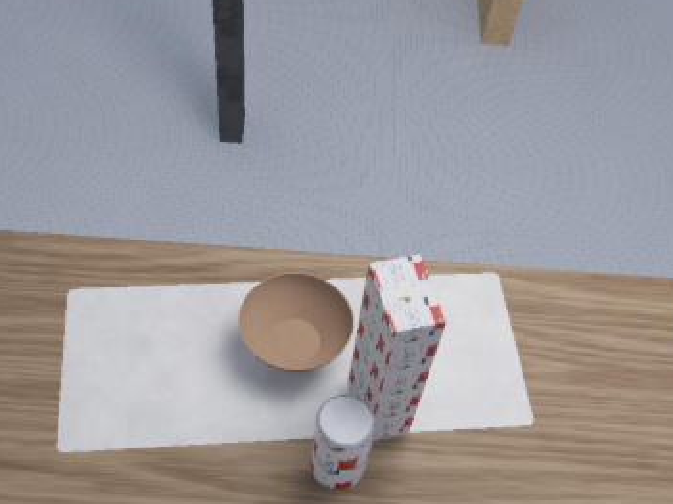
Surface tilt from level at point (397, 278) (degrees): 0 deg
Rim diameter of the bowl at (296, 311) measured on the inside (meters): 0.143 m
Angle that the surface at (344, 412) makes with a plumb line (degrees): 90 deg
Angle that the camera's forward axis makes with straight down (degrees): 38 deg
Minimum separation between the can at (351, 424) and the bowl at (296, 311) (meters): 0.074 m
